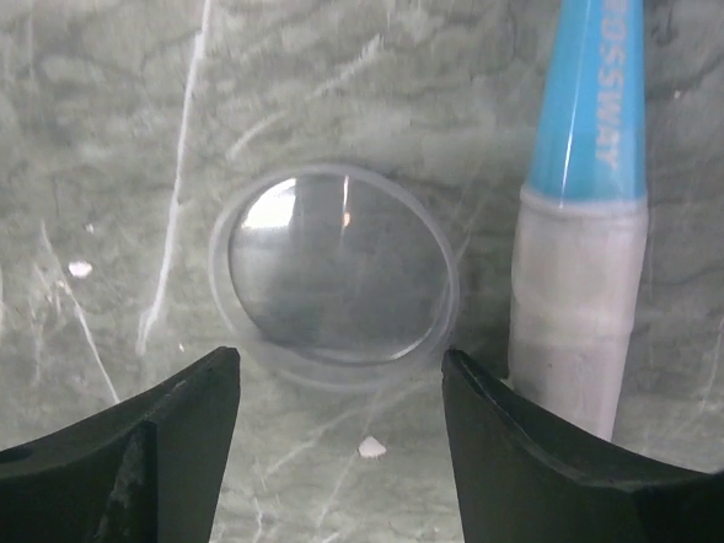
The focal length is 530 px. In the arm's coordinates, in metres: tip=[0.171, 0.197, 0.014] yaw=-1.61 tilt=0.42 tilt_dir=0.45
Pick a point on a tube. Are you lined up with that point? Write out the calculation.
Tube: pixel (578, 252)
Going straight down, the gripper lands at: (344, 343)
Offset right in the image ≈ 0.053 m
Offset up in the image ≈ 0.045 m
Image right, in the arm's axes = (cos(yaw), sin(yaw)) = (cos(-1.61), sin(-1.61)) = (-0.039, -0.999)
Image up, in the arm's axes = (-sin(yaw), cos(yaw)) = (0.999, -0.039)
Move = offset right · image right + offset up · image up = 0.053 · (-0.039, -0.999) + 0.045 · (0.999, -0.039) = (0.043, -0.055) m
New position = tip + move = (0.171, 0.197) + (0.043, -0.055) = (0.214, 0.142) m
Distance to move = √(0.043² + (-0.055)²) = 0.070 m
Lined up (within 0.02 m)? 0.070 ≥ 0.02, so no
